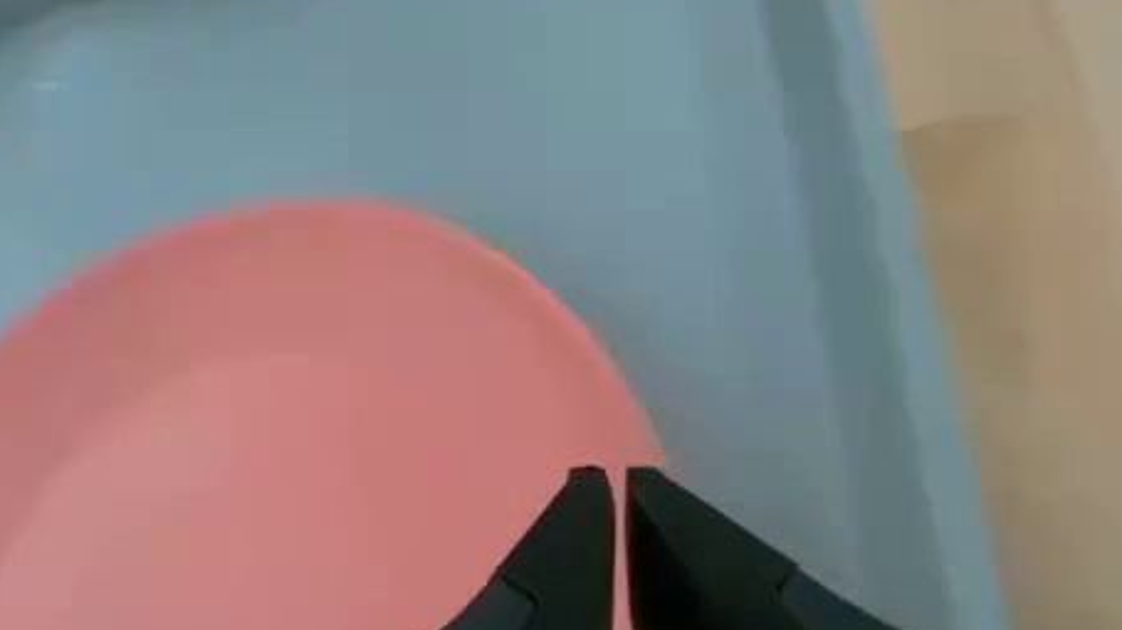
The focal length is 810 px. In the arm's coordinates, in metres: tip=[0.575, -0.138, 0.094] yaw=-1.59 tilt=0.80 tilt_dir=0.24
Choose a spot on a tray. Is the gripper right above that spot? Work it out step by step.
Tray: at (599, 92)
Where the gripper would land: (685, 602)
Error right in the image ≈ -0.016 m
Error up in the image ≈ 0.153 m
Image right, in the arm's axes = (cos(yaw), sin(yaw)) = (cos(-1.59), sin(-1.59)) = (-0.019, -1.000)
Image up, in the arm's axes = (-sin(yaw), cos(yaw)) = (1.000, -0.019)
Move = error right × image right + error up × image up = -0.016 × (-0.019, -1.000) + 0.153 × (1.000, -0.019) = (0.153, 0.013) m
Target = tip + move = (0.575, -0.138) + (0.153, 0.013) = (0.728, -0.125) m
Length of the move = √(0.153² + 0.013²) = 0.154 m
Lined up (within 0.02 m)? 0.154 ≥ 0.02, so no
